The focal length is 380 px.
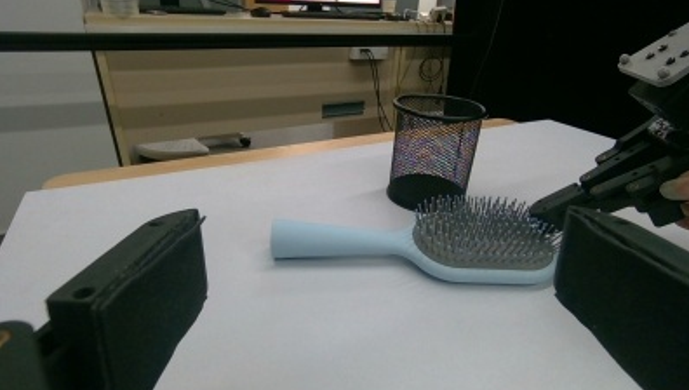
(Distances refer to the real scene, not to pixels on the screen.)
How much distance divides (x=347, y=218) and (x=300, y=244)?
8.3 cm

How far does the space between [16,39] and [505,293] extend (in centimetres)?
110.1

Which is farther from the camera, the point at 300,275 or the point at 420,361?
the point at 300,275

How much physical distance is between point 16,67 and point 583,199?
4.681ft

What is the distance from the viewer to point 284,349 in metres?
0.221

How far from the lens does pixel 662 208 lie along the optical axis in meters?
0.241

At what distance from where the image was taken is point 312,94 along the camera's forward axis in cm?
158.6

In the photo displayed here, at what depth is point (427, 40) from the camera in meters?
1.418

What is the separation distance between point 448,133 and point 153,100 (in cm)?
127.2

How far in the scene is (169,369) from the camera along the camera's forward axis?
20.4 cm

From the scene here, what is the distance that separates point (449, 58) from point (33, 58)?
1468mm

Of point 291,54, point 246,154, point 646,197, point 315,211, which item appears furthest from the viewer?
point 291,54

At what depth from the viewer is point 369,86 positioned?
5.484ft

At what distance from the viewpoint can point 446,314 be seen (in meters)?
0.252

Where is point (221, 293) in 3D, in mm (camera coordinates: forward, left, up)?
(260, 85, -68)

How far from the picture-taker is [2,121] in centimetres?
110.4

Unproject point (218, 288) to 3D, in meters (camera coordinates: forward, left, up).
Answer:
(0.265, 0.089, -0.066)

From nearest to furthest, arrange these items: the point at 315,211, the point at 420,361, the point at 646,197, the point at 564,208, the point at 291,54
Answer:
the point at 420,361 → the point at 646,197 → the point at 564,208 → the point at 315,211 → the point at 291,54

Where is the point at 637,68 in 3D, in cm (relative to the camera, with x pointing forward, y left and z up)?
(24.4, -18.8, 8.1)

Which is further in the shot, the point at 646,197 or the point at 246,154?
the point at 246,154

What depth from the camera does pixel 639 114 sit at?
93.8 centimetres

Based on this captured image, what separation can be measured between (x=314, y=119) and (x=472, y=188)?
1.282 m

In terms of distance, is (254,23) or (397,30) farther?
(397,30)
